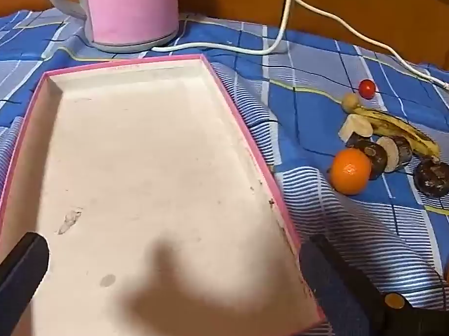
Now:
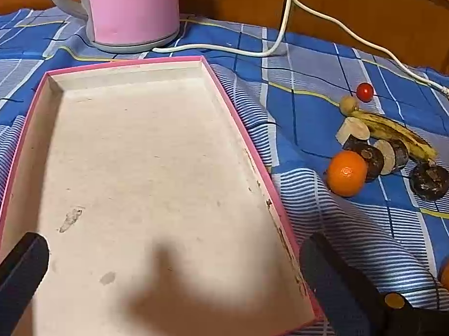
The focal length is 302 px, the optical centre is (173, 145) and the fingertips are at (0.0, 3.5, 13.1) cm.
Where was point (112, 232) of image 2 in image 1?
[111, 233]
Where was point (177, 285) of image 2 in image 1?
[177, 286]
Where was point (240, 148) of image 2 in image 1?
[241, 146]
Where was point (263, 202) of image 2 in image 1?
[265, 201]
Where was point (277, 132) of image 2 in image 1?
[279, 130]
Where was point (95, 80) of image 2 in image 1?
[94, 80]
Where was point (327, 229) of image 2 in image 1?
[331, 229]
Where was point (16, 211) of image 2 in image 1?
[15, 212]
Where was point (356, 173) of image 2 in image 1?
[359, 171]
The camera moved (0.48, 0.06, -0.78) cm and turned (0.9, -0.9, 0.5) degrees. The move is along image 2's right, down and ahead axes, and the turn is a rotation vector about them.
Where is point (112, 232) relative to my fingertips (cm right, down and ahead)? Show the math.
Match in image 1: (111, 233)
Lens distortion: small
With the camera's turn undone = (111, 233) rotated by (-0.9, 0.9, -0.5) degrees = (116, 238)
Shift in y = 238 - 232 = 6 px, too small to triangulate
Depth ≈ 20.5 cm
Right of the camera ≈ -4.3 cm
Down from the camera ≈ 6.2 cm
From the fingertips = (right, down, depth) - fingertips = (-4.3, 6.2, 20.5) - (0.0, 3.5, 13.1) = (-4.3, 2.7, 7.4) cm
Would the fingertips close on that exact spot? no
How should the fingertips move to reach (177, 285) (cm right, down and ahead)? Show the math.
Match in image 1: (177, 286)
Lens distortion: too large to triangulate
Depth ≈ 17.7 cm
Right of the camera ≈ 0.3 cm
Down from the camera ≈ 8.9 cm
From the fingertips = (right, down, depth) - fingertips = (0.3, 8.9, 17.7) - (0.0, 3.5, 13.1) = (0.3, 5.4, 4.6) cm
Would the fingertips close on that exact spot? no
